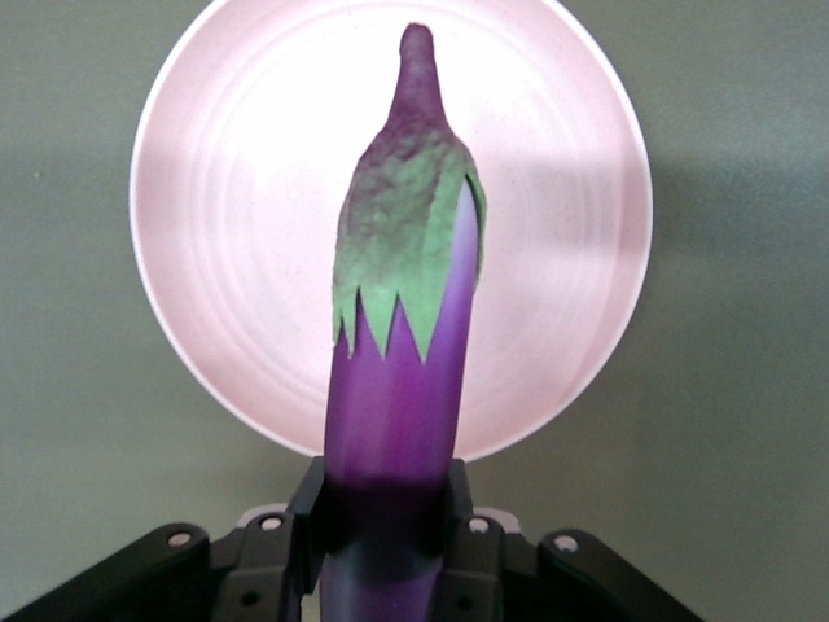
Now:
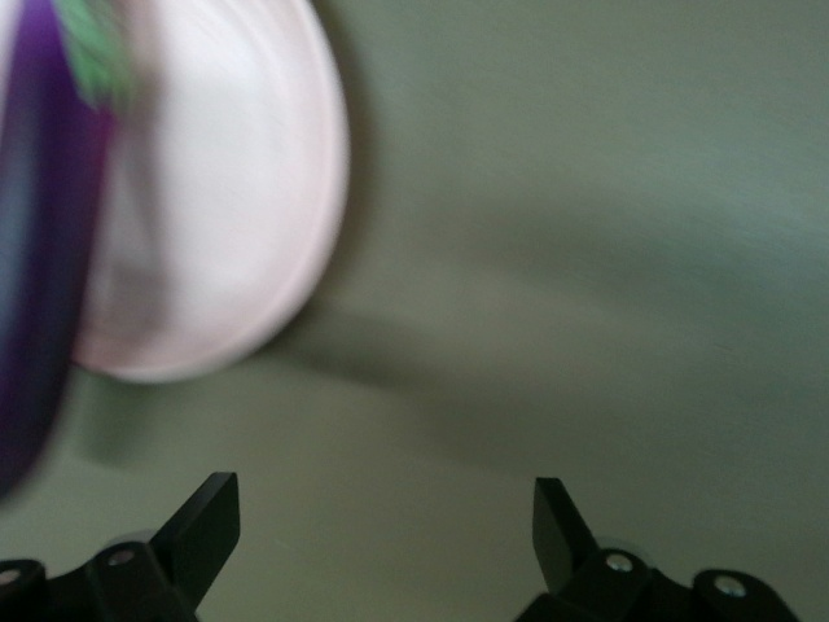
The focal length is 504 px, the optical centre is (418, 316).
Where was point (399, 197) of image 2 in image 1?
[698, 233]
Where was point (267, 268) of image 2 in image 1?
[574, 333]
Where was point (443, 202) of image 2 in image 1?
[747, 229]
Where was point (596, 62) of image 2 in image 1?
out of view
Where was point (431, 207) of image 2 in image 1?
[734, 237]
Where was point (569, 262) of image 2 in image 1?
out of view
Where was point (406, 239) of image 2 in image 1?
[708, 274]
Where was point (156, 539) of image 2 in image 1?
on the gripper
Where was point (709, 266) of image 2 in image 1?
out of view
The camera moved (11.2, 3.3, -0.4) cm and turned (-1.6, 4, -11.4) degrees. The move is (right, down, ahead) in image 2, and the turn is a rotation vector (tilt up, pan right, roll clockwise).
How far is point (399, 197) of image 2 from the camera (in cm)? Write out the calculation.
Match in image 1: (698, 233)
Lens distortion: small
Corrected for the turn = (698, 233) rotated by (1.6, -4, 11.4) degrees = (666, 274)
Shift in x = 666 - 399 = 267 px
Pixels from centre = 666 - 418 = 248 px
Depth = (focal length · move right - pixels from centre · move ahead) / shift = (504 · 11.2 - 248 · (-0.4)) / 267 = (5644.8 - (-99.2)) / 267 = 5744 / 267 = 21.5 cm
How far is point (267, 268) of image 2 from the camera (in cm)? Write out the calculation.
Match in image 1: (574, 333)
Lens distortion: small
Corrected for the turn = (574, 333) rotated by (1.6, -4, 11.4) degrees = (531, 345)
Shift in x = 531 - 267 = 264 px
Pixels from centre = 531 - 418 = 113 px
Depth = (focal length · move right - pixels from centre · move ahead) / shift = (504 · 11.2 - 113 · (-0.4)) / 264 = (5644.8 - (-45.2)) / 264 = 5690 / 264 = 21.6 cm
